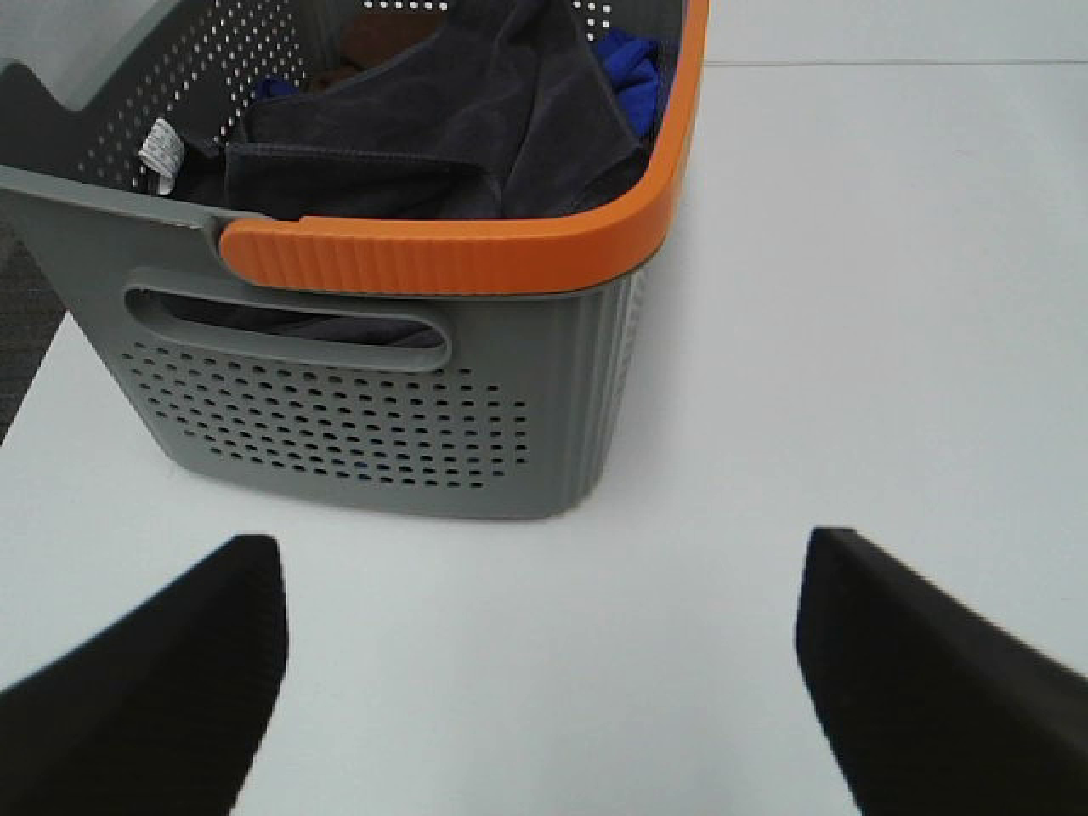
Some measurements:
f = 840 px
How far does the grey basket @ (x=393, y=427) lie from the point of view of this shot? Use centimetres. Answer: Roughly 34.8cm.
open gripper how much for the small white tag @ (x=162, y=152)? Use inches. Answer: Roughly 0.9in.
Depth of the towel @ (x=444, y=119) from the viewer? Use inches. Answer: Roughly 21.2in from the viewpoint.
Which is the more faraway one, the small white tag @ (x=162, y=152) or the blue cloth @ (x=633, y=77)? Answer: The blue cloth is more distant.
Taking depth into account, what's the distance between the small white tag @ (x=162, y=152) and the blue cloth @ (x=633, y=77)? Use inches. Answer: It comes to 10.7in.
